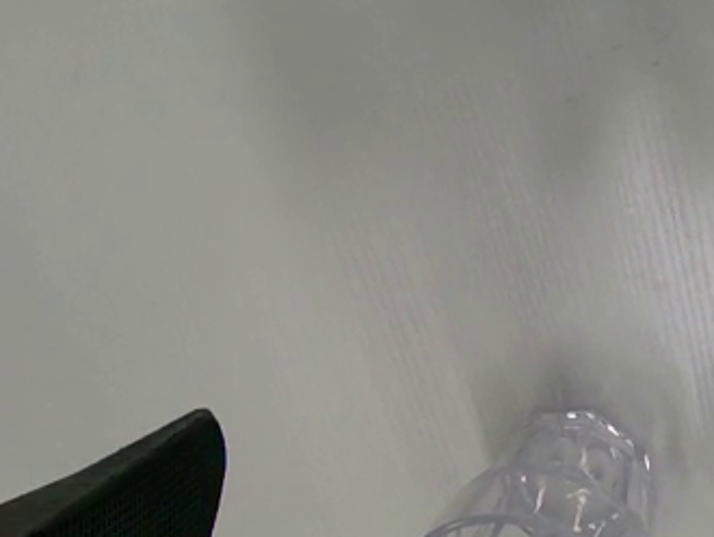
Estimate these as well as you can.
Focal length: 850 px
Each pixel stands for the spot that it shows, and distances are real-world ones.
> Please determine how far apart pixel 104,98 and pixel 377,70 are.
About 12.1 centimetres.
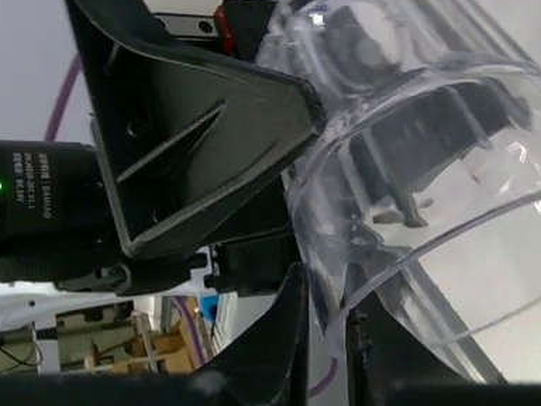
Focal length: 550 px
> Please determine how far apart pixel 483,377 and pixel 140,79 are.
About 33.8 centimetres.
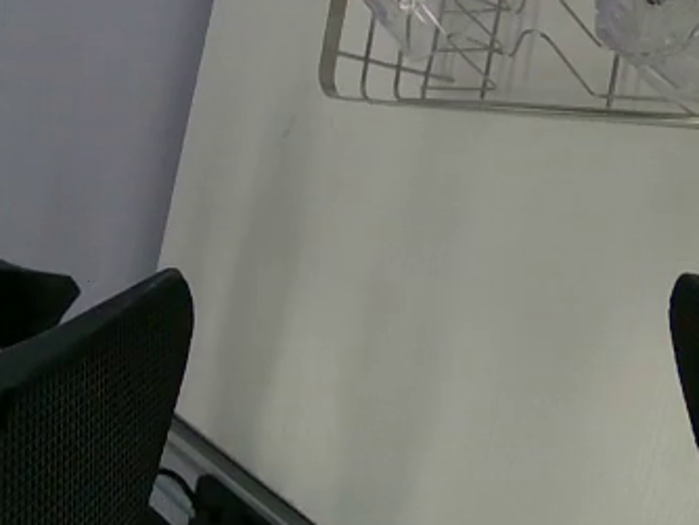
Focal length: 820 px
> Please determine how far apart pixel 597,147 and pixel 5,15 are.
About 61.4 centimetres.
